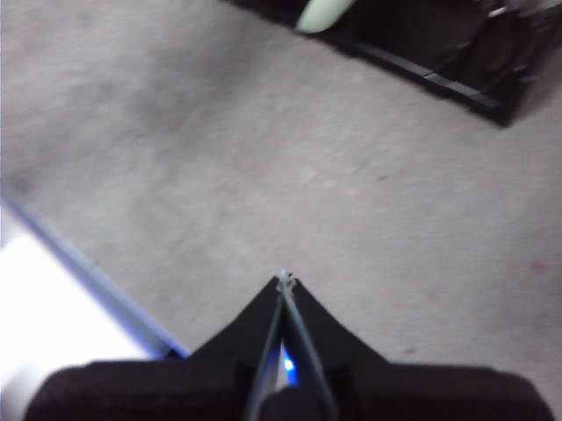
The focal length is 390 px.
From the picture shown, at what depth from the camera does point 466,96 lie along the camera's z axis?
38.8 cm

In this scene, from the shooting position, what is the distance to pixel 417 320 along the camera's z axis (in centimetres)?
35.6

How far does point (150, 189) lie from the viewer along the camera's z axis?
462 millimetres

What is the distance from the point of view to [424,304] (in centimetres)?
35.8

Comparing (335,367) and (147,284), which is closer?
(335,367)

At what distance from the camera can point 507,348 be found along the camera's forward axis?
0.33 m

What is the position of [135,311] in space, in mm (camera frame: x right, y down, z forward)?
(-161, 109, 420)

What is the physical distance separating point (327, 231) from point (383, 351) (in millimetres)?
123

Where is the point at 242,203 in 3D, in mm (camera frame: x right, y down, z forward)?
(-49, -6, 431)

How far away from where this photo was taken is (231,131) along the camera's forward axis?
0.46 m

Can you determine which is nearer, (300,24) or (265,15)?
(300,24)

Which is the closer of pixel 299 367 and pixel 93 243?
pixel 299 367

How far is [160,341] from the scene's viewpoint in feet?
1.34

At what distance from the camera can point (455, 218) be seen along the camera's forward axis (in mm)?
374

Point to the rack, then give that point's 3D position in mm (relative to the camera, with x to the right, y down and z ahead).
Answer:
(448,62), at (160, -147, 398)

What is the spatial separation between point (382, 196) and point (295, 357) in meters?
0.31

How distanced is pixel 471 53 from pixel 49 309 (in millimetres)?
530

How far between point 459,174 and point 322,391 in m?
0.35
